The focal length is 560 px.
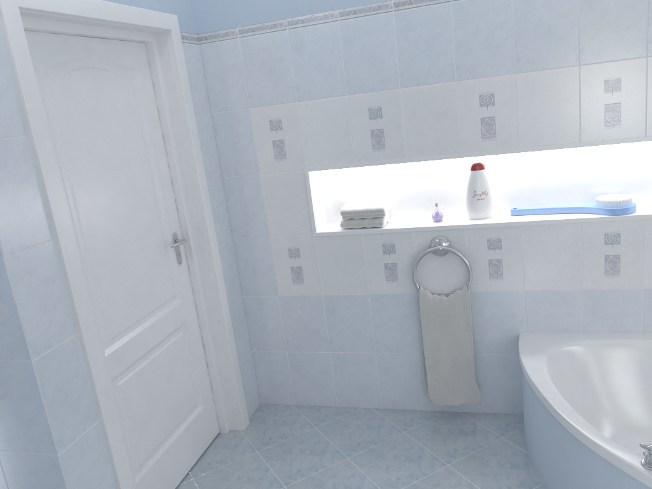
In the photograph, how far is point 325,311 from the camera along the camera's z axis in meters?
3.02

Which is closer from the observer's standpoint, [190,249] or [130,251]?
[130,251]

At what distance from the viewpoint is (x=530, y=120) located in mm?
2481

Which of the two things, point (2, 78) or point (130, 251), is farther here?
point (130, 251)

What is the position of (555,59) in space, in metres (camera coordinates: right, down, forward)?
(0.97, -0.78, 2.39)

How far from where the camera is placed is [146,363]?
247cm

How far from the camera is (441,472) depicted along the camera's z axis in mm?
2514

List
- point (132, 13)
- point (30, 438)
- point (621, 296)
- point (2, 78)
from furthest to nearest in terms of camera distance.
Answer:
1. point (621, 296)
2. point (132, 13)
3. point (30, 438)
4. point (2, 78)

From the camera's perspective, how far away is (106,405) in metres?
2.02

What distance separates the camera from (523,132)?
2.50 meters

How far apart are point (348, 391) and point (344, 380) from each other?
0.22ft

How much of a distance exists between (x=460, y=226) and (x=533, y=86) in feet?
2.28

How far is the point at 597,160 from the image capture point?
263 centimetres

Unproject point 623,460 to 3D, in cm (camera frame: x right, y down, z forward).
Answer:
(94, 68, 179)

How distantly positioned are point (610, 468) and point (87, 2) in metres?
2.41

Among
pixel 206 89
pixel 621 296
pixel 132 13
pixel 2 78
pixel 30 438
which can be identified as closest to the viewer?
pixel 2 78

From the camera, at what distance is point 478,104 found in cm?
252

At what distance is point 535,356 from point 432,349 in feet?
1.65

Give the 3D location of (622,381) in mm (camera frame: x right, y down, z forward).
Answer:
(1335, 615, 2544)

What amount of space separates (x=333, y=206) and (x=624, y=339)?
5.06ft

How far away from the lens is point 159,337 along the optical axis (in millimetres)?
2561

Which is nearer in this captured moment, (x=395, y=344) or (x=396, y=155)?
(x=396, y=155)

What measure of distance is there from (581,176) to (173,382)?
2.15m
